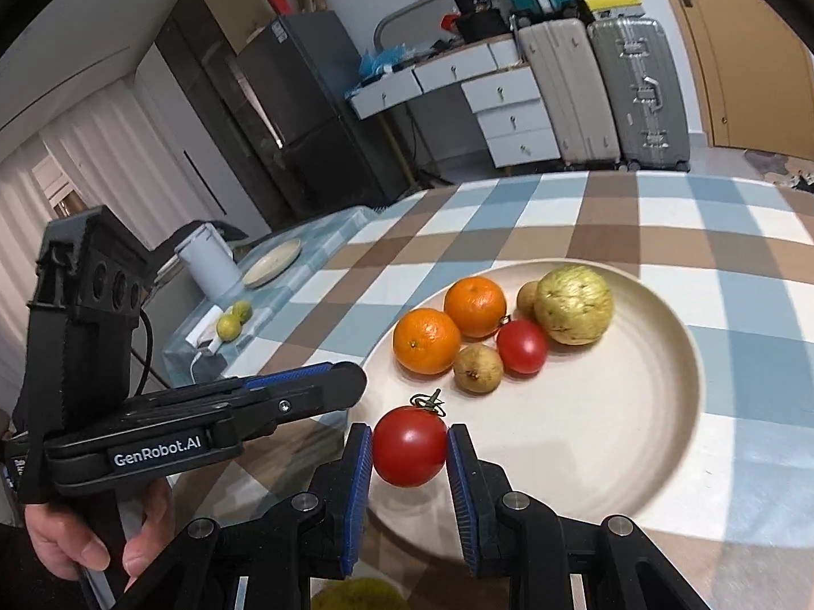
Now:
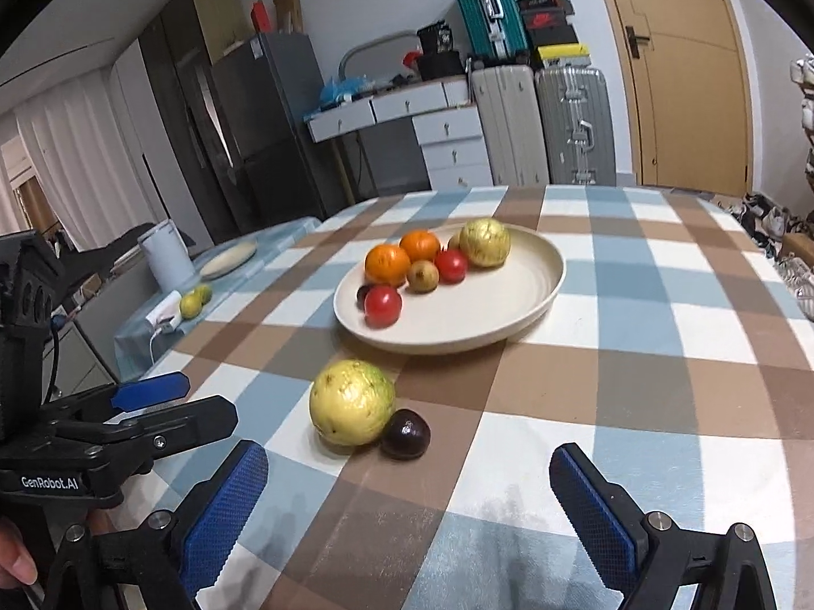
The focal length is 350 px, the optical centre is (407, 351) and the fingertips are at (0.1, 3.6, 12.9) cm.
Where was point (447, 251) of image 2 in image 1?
[516, 321]
